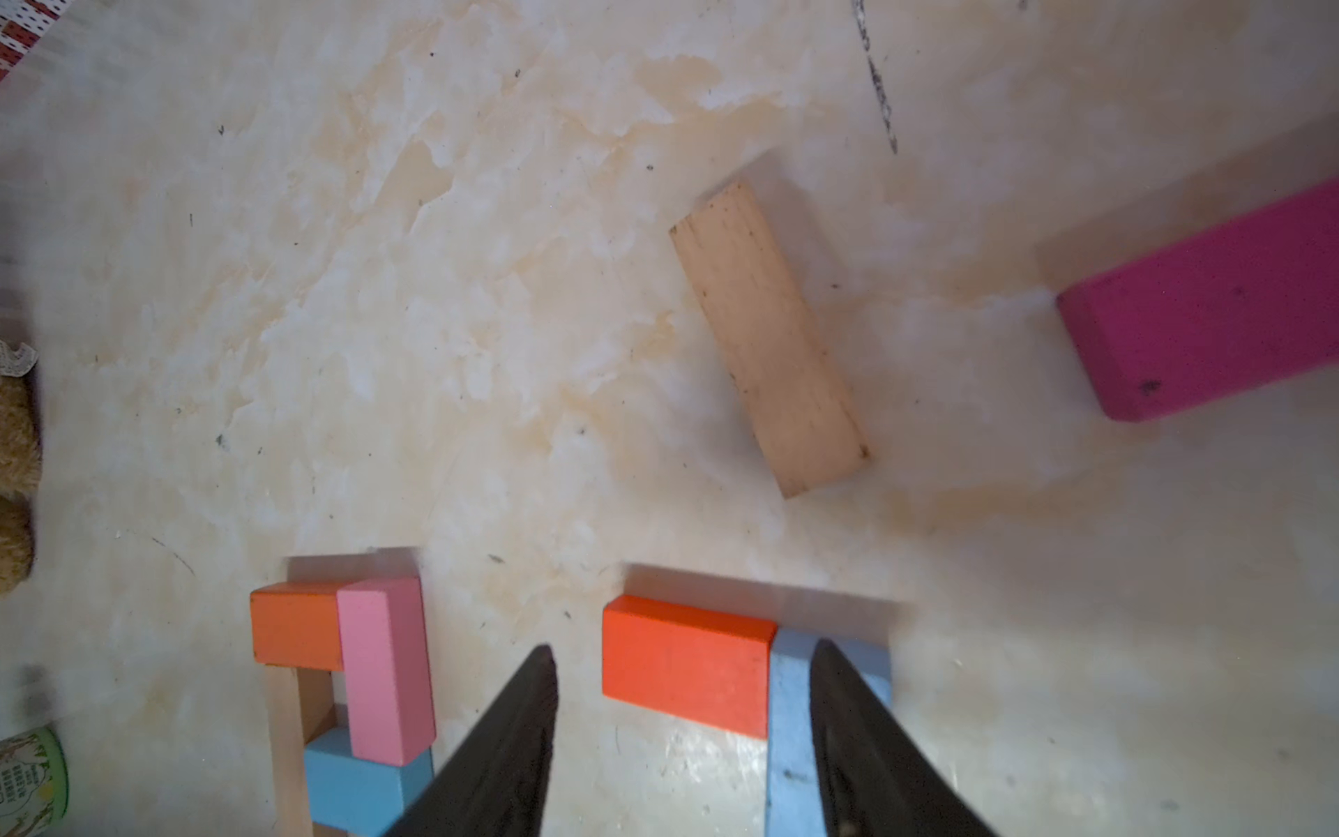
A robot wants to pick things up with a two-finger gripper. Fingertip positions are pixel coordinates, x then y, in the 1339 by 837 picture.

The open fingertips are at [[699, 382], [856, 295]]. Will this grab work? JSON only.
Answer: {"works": true}

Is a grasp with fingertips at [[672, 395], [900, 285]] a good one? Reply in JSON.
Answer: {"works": true}

